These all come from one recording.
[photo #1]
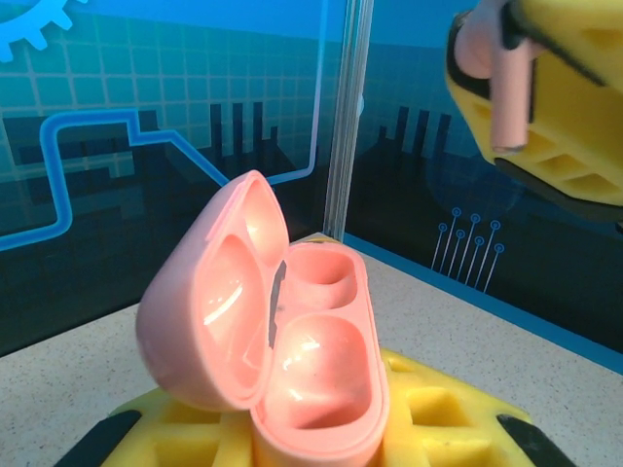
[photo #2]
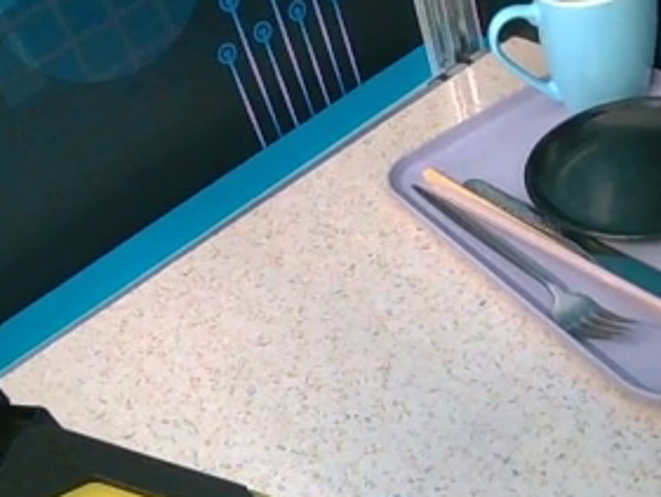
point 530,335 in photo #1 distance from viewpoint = 0.601 m
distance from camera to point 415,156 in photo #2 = 0.721 m
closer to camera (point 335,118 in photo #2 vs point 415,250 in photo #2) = Point 415,250 in photo #2
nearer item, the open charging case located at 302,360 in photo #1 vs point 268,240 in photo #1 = The open charging case located at 302,360 in photo #1
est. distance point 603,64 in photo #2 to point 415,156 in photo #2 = 0.151 m
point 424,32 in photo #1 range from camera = 0.666 m
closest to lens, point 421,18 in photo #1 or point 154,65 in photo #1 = Point 154,65 in photo #1
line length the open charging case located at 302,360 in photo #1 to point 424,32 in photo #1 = 0.736 m
